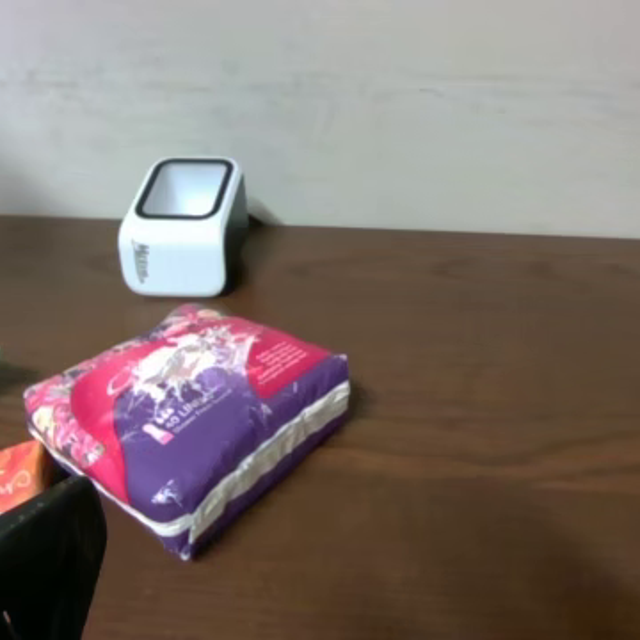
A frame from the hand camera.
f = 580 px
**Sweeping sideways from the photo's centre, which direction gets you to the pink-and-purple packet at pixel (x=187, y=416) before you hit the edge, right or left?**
left

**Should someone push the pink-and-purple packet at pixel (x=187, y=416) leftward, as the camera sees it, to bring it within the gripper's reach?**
no

